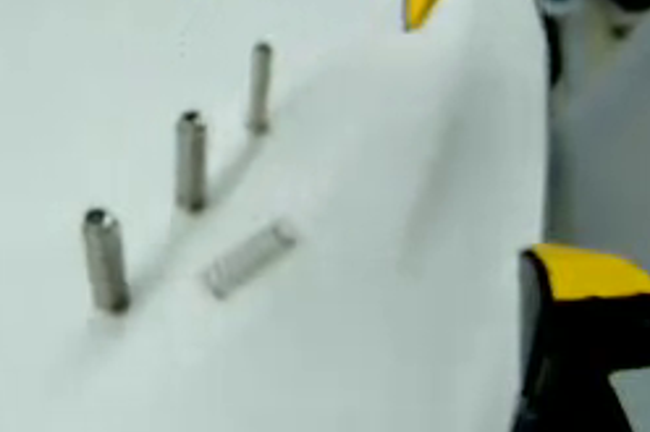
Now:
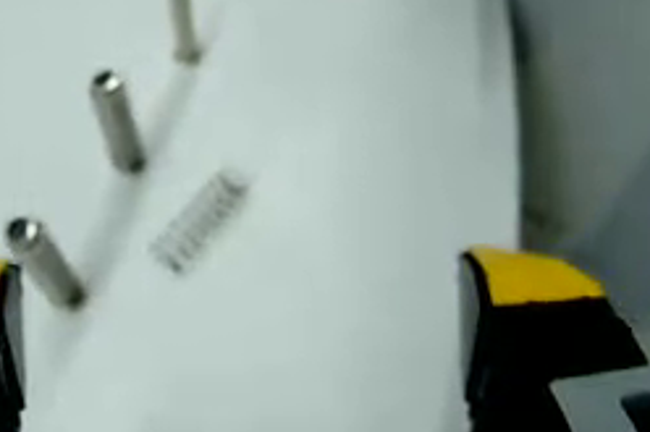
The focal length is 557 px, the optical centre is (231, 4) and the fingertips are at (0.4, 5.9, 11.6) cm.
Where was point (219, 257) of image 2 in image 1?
[262, 294]
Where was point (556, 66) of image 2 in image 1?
[581, 197]
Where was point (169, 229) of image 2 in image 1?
[219, 262]
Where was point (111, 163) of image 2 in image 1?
[175, 199]
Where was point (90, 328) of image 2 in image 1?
[131, 334]
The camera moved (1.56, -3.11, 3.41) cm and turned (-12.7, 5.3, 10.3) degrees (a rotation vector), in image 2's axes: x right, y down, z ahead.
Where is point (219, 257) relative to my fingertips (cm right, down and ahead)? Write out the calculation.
In image 1: (262, 294)
Lens distortion: too large to triangulate
Estimated depth ~ 21.6 cm
Right of the camera ~ -0.5 cm
Down from the camera ~ 10.6 cm
From the fingertips = (right, down, depth) - fingertips = (-0.5, 10.6, 21.6) - (0.4, 5.9, 11.6) = (-0.9, 4.7, 10.0) cm
Between the fingers? no
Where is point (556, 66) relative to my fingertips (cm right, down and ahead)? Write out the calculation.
In image 1: (581, 197)
Lens distortion: too large to triangulate
Estimated depth ~ 27.9 cm
Right of the camera ~ 18.7 cm
Down from the camera ~ 3.6 cm
From the fingertips = (right, down, depth) - fingertips = (18.7, 3.6, 27.9) - (0.4, 5.9, 11.6) = (18.3, -2.3, 16.3) cm
Between the fingers? no
